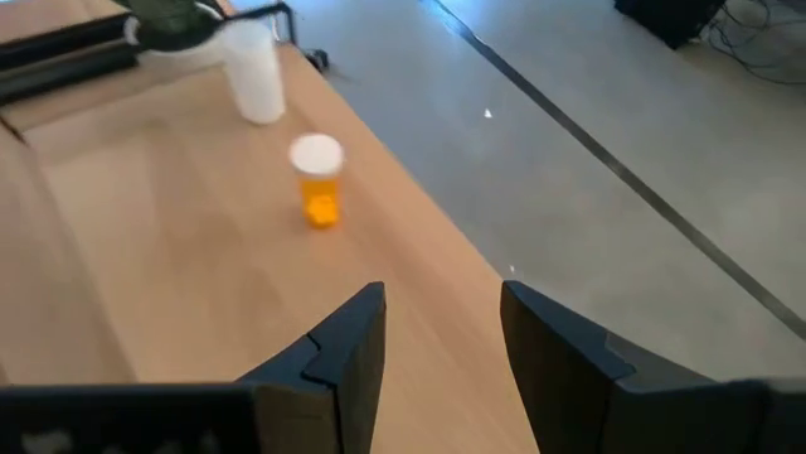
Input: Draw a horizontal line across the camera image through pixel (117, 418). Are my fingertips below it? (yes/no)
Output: No.
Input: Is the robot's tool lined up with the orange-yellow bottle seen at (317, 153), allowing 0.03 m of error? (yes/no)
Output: No.
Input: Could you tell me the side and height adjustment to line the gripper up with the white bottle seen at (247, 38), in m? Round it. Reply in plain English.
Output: For a straight-on approach to the white bottle seen at (247, 38), shift the end effector 0.11 m left and 0.08 m up.
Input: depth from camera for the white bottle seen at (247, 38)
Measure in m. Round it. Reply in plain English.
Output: From the lens, the white bottle seen at (247, 38) is about 0.25 m away.
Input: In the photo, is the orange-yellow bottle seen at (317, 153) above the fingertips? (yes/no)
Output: Yes.
